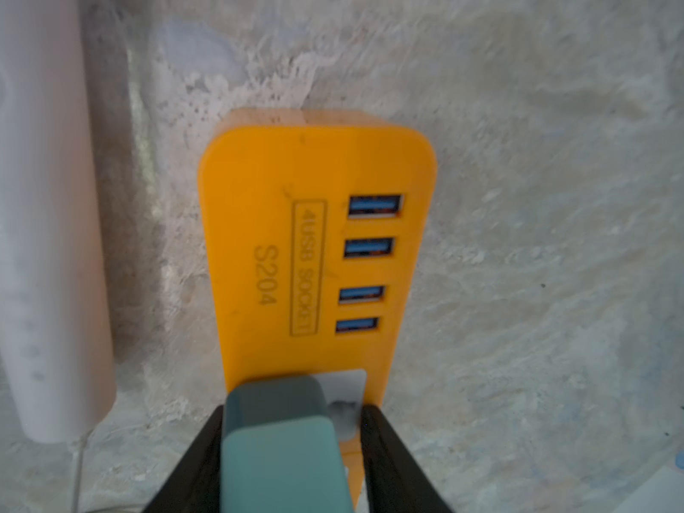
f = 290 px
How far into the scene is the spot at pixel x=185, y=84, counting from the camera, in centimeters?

6.7 centimeters

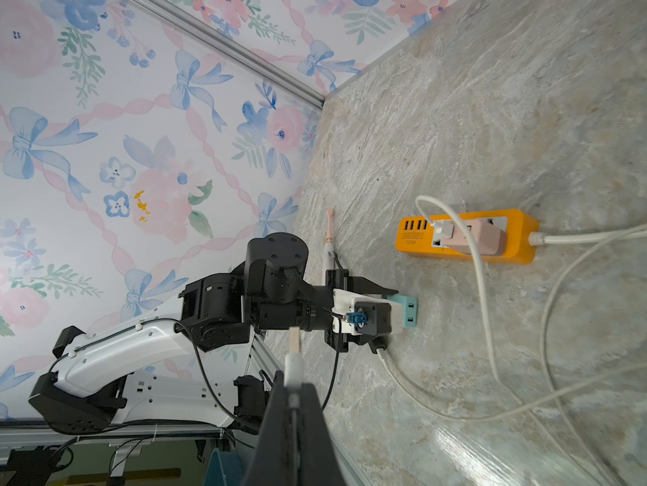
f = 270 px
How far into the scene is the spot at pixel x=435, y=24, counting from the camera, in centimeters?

51.5 centimeters

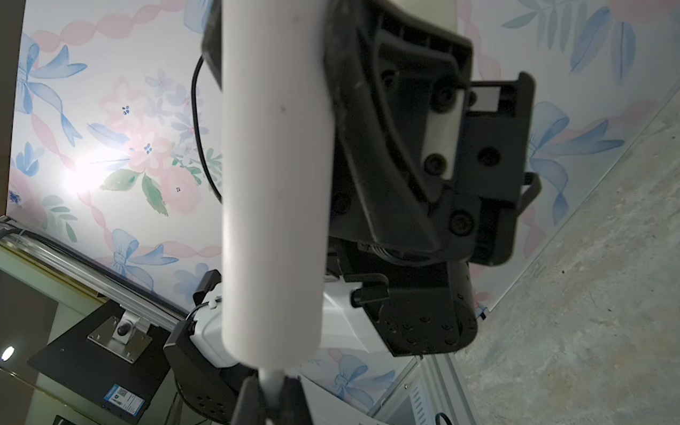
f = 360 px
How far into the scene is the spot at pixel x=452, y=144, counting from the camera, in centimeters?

11.6 centimeters

